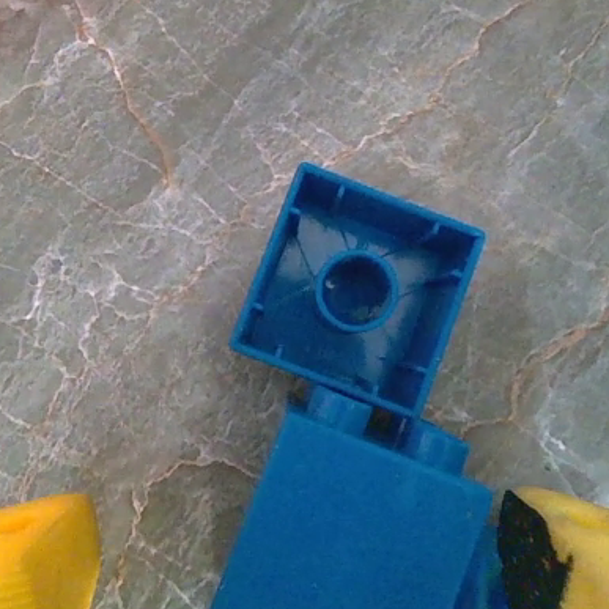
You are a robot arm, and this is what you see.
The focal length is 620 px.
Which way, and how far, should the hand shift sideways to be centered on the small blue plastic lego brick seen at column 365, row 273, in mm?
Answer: 12 mm to the right, approximately.
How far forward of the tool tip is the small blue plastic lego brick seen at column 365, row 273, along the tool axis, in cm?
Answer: 2.8 cm more.
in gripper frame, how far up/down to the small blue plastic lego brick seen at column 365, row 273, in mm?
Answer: You'd move 29 mm up.
